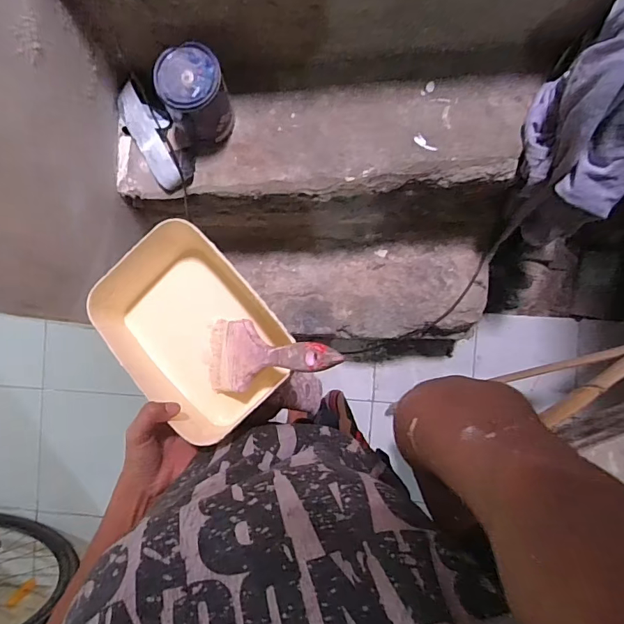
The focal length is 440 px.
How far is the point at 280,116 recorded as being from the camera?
87.3 centimetres

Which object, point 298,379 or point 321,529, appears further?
point 298,379

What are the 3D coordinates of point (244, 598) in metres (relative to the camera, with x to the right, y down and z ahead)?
(-0.035, 0.148, 0.210)

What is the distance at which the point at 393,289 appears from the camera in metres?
1.156

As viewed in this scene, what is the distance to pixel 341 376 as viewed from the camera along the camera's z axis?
4.728 ft

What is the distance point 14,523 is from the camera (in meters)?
1.329

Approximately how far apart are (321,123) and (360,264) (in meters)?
0.386

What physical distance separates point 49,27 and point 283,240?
67.7 cm

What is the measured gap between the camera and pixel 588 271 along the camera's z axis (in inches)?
52.77

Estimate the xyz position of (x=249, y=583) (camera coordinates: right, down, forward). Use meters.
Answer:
(-0.033, 0.143, 0.216)

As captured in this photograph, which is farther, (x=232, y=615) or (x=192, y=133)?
(x=192, y=133)

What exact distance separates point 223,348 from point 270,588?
272mm

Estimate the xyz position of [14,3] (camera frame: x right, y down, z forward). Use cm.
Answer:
(-37.9, -38.9, 56.3)

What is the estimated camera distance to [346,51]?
853mm

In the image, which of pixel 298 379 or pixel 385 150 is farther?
pixel 385 150

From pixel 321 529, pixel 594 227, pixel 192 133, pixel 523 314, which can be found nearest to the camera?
pixel 321 529

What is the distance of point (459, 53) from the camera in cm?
83.8

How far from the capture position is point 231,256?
1.183 metres

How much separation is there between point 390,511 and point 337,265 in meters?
0.936

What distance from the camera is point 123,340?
1.438ft

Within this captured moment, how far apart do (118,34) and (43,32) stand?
18.8 centimetres

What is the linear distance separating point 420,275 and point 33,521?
4.736 ft

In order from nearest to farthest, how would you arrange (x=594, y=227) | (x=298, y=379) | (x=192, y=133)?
(x=298, y=379)
(x=192, y=133)
(x=594, y=227)
